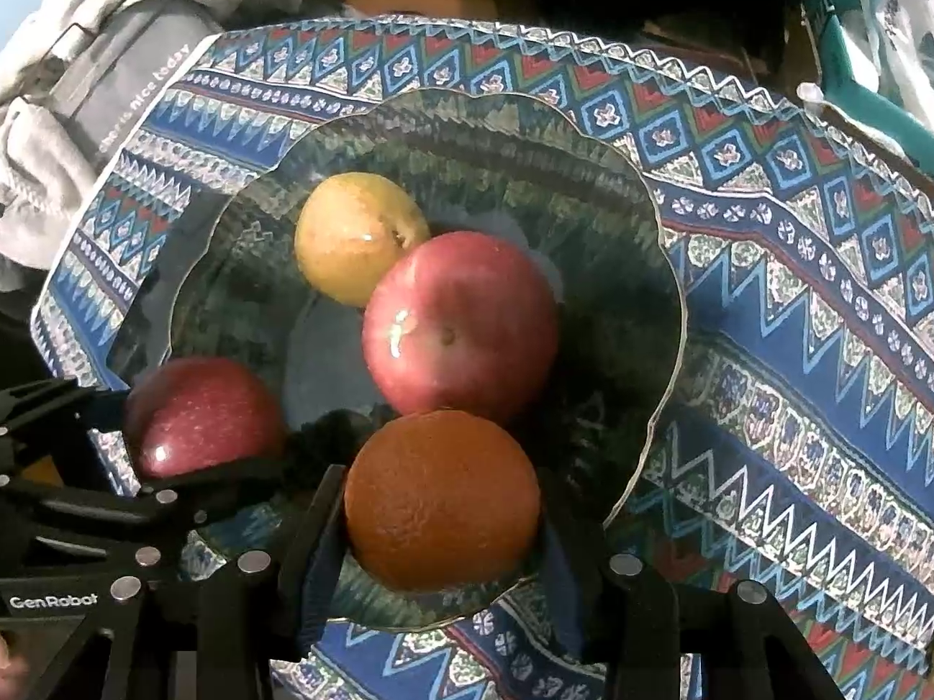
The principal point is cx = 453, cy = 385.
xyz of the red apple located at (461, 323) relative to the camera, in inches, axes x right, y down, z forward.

[0.3, -0.6, 5.6]

